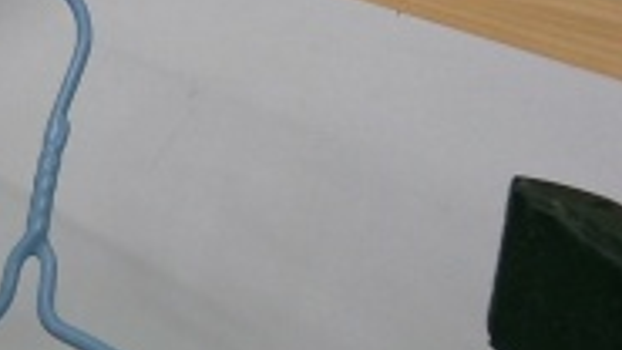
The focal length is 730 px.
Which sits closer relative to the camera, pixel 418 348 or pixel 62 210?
pixel 418 348

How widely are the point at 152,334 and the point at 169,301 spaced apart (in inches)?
0.53

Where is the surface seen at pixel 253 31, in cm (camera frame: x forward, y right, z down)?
(34.1, -2.7, -6.6)

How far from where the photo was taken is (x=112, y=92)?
0.309 meters

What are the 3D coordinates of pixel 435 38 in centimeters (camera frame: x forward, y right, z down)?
(33.9, 5.2, -6.0)

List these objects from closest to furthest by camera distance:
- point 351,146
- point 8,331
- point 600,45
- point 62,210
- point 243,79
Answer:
point 8,331 < point 62,210 < point 351,146 < point 243,79 < point 600,45

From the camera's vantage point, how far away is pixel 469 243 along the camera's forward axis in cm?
26.3

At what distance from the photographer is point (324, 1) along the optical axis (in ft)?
1.175

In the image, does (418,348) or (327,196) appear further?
(327,196)

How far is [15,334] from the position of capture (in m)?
0.226

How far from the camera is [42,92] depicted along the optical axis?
0.308 meters

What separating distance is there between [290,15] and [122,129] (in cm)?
10.4

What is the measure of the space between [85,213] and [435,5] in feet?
0.709

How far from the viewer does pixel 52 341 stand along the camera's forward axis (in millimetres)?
226

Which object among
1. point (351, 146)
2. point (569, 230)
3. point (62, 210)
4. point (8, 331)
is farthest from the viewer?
point (351, 146)

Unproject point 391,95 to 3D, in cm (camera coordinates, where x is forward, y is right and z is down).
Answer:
(31.3, 3.1, -3.2)

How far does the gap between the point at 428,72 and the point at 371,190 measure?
0.072m

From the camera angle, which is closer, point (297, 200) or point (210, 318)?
point (210, 318)

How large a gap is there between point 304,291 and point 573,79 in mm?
151

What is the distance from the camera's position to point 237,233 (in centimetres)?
26.0

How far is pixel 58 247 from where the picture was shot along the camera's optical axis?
9.91 inches

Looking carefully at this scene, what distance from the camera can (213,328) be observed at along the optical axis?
23.3 cm

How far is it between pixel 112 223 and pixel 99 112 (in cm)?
6.2
